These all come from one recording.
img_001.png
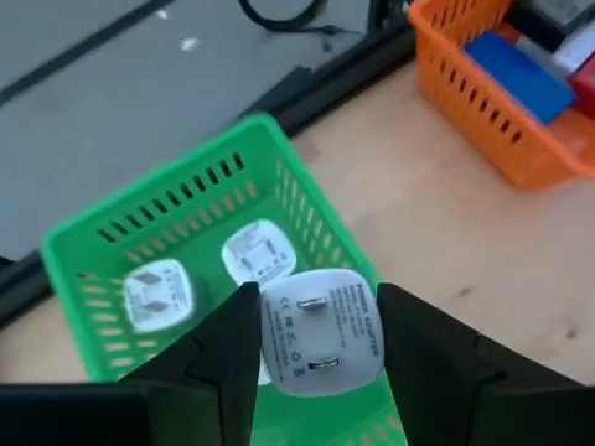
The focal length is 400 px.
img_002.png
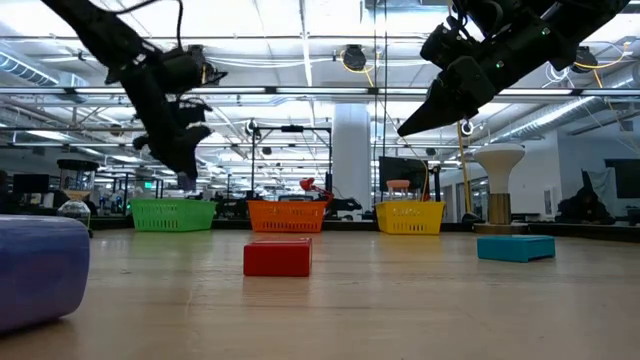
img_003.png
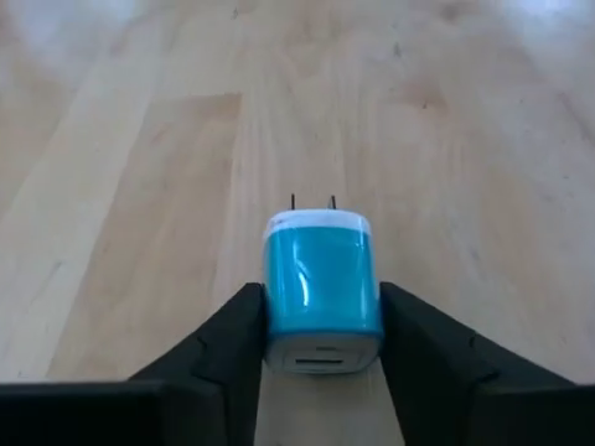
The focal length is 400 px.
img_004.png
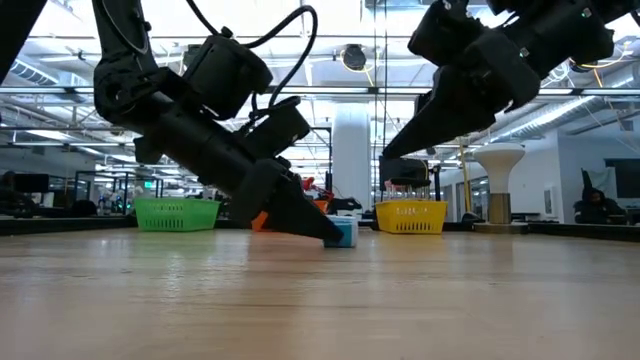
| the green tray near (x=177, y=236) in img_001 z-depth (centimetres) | 20.2 |
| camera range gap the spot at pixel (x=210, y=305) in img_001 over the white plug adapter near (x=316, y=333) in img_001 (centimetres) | 10.7 |
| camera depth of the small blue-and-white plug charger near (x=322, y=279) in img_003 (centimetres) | 9.5 |
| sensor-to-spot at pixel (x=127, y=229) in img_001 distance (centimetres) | 17.8 |
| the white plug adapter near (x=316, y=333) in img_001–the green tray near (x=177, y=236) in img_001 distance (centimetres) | 12.8 |
